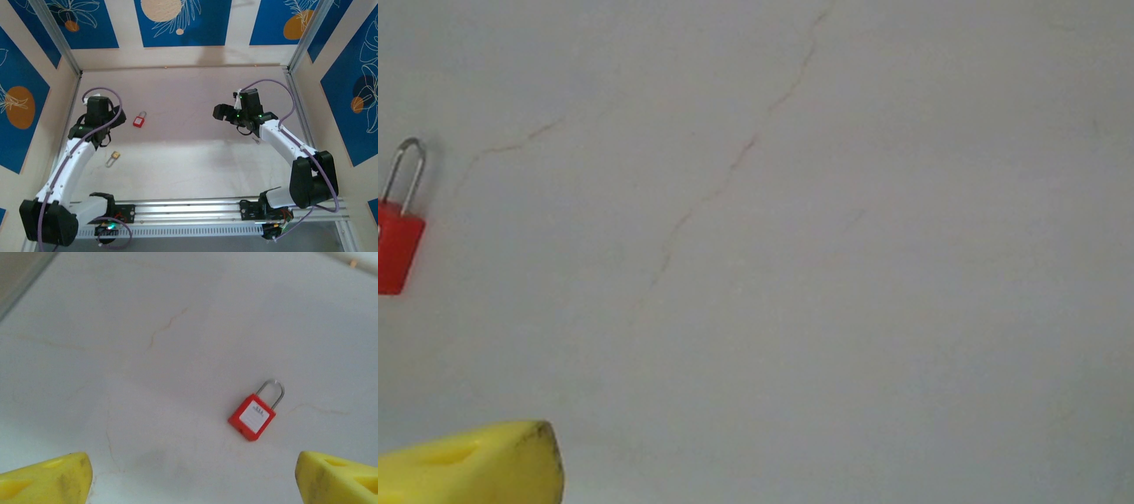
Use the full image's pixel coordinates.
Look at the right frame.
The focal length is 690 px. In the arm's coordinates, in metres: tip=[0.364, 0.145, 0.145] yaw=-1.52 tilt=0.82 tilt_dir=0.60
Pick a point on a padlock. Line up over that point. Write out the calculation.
Padlock: at (382, 237)
Where the gripper would land: (1064, 402)
Offset right in the picture ≈ -0.357 m
Offset up in the picture ≈ 0.074 m
Picture right, in the arm's axes = (cos(yaw), sin(yaw)) = (cos(-1.52), sin(-1.52)) = (0.051, -0.999)
Picture up, in the arm's axes = (-sin(yaw), cos(yaw)) = (0.999, 0.051)
Move = offset right × picture right + offset up × picture up = -0.357 × (0.051, -0.999) + 0.074 × (0.999, 0.051) = (0.056, 0.360) m
Target = tip + move = (0.364, 0.145) + (0.056, 0.360) = (0.420, 0.505) m
Length of the move = √(0.056² + 0.360²) = 0.364 m
Already lined up (within 0.02 m)? 0.364 ≥ 0.02, so no
